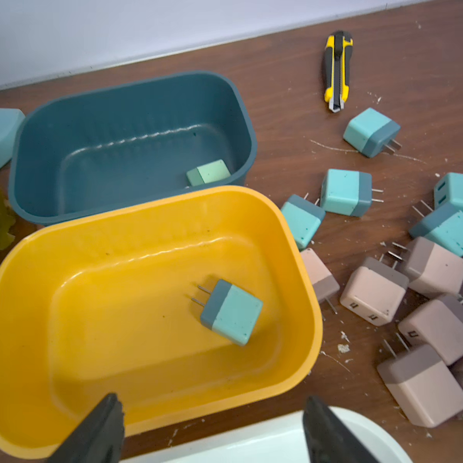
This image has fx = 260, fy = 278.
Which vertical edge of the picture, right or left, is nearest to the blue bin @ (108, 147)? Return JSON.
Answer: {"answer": "left"}
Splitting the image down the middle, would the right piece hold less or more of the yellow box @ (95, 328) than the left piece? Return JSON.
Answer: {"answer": "less"}
